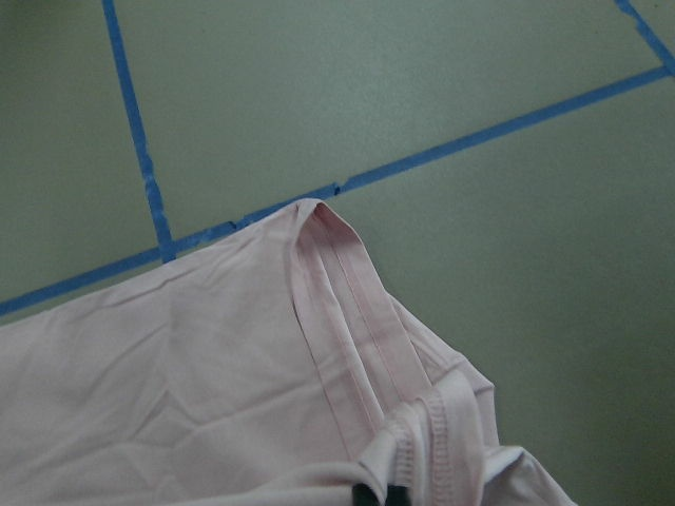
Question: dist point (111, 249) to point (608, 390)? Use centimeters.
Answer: 33.2 cm

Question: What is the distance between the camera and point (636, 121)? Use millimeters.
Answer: 346 mm

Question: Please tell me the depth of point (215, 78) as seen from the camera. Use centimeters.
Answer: 39.4 cm

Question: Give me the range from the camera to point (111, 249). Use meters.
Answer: 0.343 m

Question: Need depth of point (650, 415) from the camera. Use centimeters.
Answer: 27.5 cm

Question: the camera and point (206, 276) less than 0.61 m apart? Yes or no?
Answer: Yes

